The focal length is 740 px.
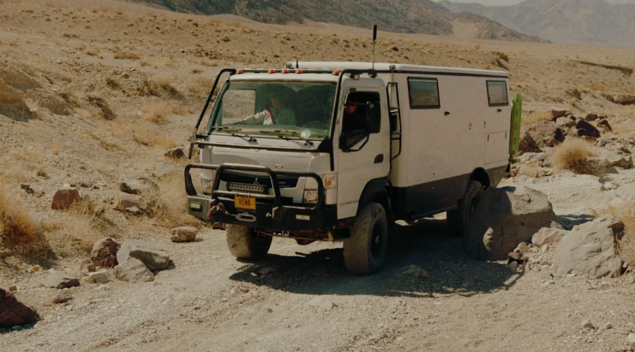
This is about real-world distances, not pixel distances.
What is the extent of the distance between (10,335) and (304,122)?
3.93m

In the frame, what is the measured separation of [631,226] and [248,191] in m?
4.82

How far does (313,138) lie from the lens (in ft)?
27.9

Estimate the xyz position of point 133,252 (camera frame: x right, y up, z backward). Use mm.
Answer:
(-2382, -990, -9547)

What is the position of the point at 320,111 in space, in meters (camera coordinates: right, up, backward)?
(0.03, 0.77, -8.76)

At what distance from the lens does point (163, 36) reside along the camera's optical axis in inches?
1976

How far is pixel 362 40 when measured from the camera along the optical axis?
59.0 meters

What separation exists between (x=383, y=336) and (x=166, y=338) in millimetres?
2096

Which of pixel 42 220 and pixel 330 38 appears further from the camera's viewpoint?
pixel 330 38

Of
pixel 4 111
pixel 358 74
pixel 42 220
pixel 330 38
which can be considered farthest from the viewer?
pixel 330 38

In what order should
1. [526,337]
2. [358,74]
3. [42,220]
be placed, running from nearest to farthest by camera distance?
[526,337]
[358,74]
[42,220]

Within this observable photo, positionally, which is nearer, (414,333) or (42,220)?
(414,333)

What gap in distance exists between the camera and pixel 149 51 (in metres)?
39.0

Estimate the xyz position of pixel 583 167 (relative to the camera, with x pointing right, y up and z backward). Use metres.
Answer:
(6.72, 0.20, -18.64)

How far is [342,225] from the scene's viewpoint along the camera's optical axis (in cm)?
873

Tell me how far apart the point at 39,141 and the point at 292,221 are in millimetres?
8654

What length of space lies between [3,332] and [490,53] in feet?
190

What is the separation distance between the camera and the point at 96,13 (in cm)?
5416

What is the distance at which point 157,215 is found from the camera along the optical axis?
12.3 metres

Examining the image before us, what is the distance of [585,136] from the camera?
79.2 feet

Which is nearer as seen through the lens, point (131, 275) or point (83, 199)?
point (131, 275)

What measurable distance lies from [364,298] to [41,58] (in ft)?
76.9

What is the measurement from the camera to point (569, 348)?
6.75 meters
